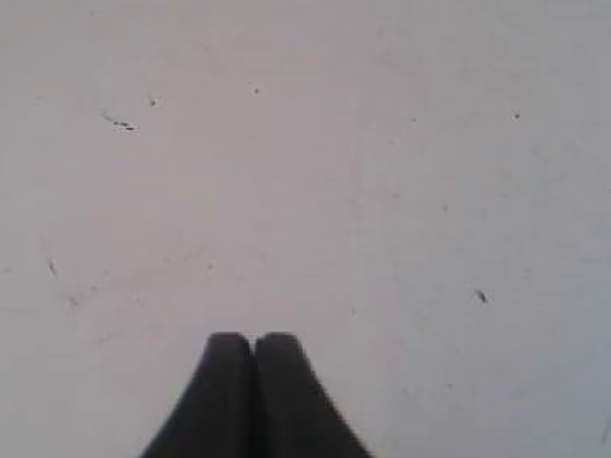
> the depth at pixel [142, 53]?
around 31.3 centimetres
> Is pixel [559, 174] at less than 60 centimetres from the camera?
yes
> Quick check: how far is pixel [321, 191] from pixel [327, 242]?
around 2.2 centimetres
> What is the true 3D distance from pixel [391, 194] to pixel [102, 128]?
around 10.5 centimetres
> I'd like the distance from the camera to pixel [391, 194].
around 26.5 centimetres
